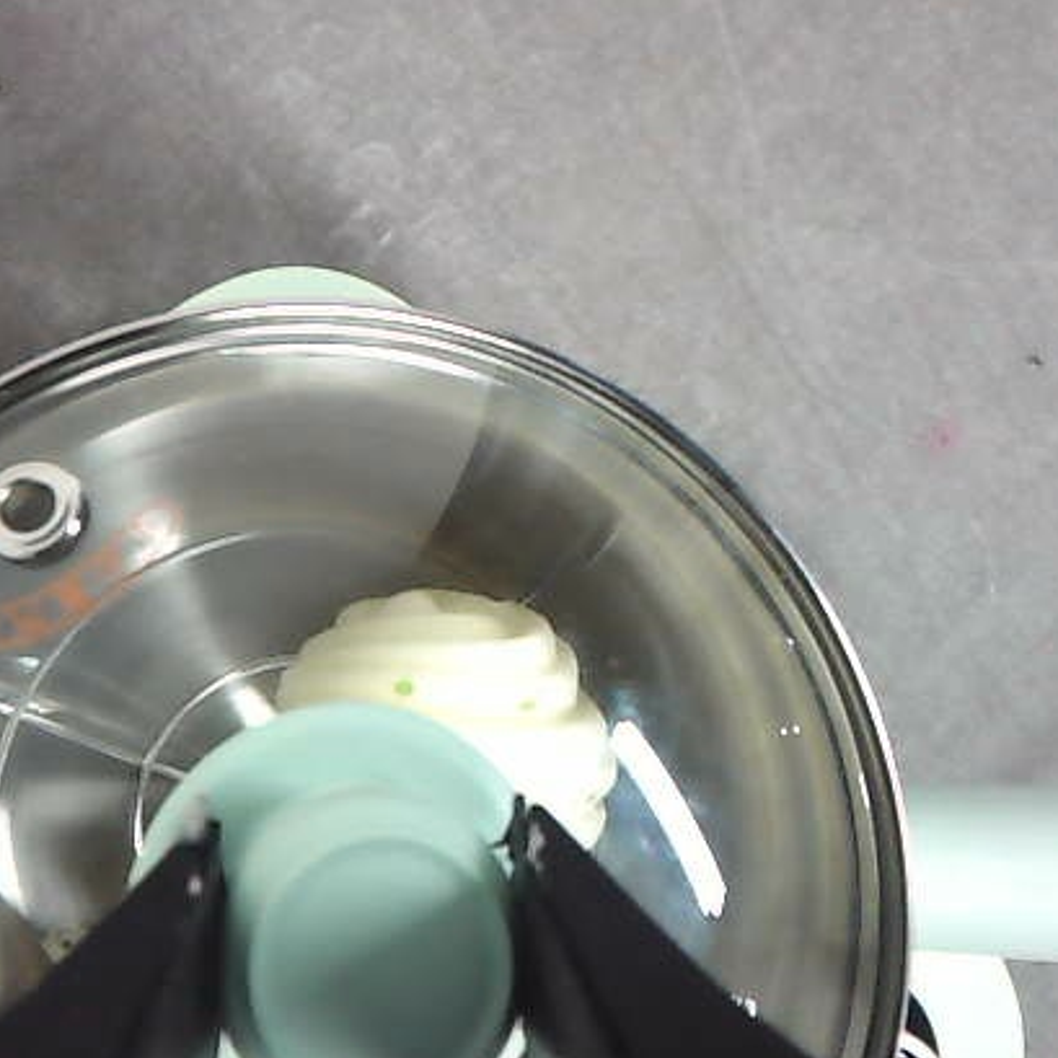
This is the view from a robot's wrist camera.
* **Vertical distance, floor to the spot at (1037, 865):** 12 cm.
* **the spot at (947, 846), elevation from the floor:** 12 cm.
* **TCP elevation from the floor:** 18 cm.
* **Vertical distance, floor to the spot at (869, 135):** 0 cm.
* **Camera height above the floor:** 30 cm.
